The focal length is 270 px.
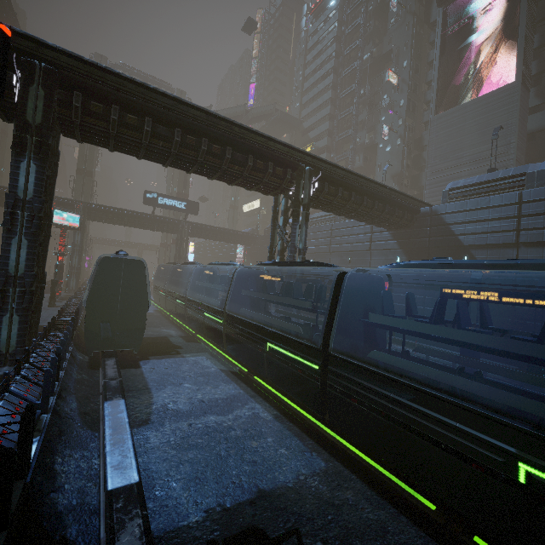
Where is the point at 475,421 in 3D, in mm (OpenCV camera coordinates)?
(3927, 2874, 5270)

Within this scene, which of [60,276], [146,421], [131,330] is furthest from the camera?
[60,276]

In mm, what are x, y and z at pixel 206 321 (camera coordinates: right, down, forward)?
(-4435, 3291, 18312)

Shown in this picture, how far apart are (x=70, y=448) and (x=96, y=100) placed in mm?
13066

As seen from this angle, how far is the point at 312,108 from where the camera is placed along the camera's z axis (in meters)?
55.2

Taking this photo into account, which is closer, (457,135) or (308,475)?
(308,475)

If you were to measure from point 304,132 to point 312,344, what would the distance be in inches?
2278

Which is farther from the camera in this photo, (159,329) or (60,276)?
(60,276)

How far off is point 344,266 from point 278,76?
68.3 meters

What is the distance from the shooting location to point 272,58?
251 ft

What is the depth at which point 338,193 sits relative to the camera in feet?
62.8

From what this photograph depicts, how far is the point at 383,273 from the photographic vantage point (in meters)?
27.1

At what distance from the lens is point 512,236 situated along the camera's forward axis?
18.9m

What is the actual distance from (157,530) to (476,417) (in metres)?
6.86

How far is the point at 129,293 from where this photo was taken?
13984 mm

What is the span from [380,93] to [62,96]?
160 feet

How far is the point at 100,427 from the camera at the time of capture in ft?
28.8

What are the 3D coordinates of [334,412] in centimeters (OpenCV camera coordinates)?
(191, 433, 842)

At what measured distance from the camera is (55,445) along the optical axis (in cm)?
702

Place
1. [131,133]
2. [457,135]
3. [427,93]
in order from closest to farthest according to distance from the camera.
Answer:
[131,133] < [457,135] < [427,93]

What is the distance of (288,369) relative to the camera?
10383mm

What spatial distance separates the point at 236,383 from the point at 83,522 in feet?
27.8

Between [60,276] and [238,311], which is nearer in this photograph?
[238,311]
